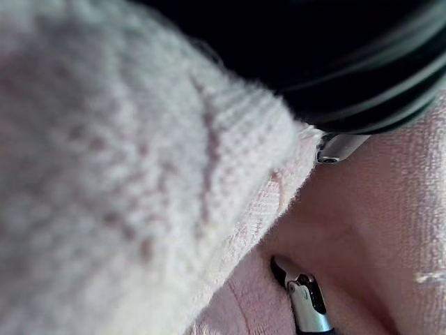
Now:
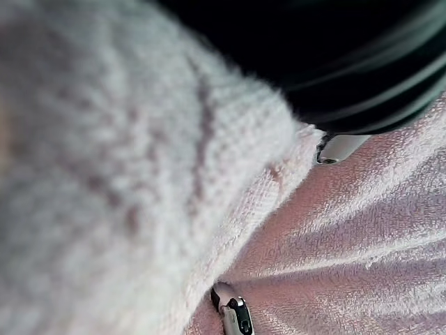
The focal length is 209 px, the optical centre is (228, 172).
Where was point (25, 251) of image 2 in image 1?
on the gripper
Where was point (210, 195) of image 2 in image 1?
moved
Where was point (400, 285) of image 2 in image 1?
out of view
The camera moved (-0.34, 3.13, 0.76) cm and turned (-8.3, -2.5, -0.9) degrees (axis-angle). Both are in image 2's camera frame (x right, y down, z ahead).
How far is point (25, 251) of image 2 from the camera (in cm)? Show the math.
In image 1: it moves with the camera, so can't triangulate
Depth by eye ~ 2.9 cm
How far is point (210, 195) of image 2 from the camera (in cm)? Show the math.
In image 1: it moved, so can't triangulate
Depth by eye ~ 5.0 cm
